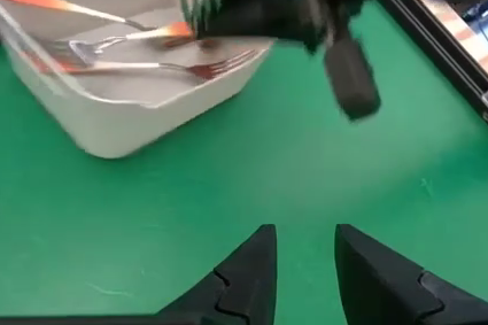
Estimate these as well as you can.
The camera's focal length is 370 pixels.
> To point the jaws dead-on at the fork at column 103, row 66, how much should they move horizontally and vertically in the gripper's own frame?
Move the gripper 157 millimeters to the left and 36 millimeters up.
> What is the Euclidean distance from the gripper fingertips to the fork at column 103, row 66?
My estimate: 287 millimeters.
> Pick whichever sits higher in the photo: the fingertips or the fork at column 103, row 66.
In the photo, the fork at column 103, row 66 appears higher than the fingertips.
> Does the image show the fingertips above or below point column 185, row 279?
In the image, the fingertips are above point column 185, row 279.
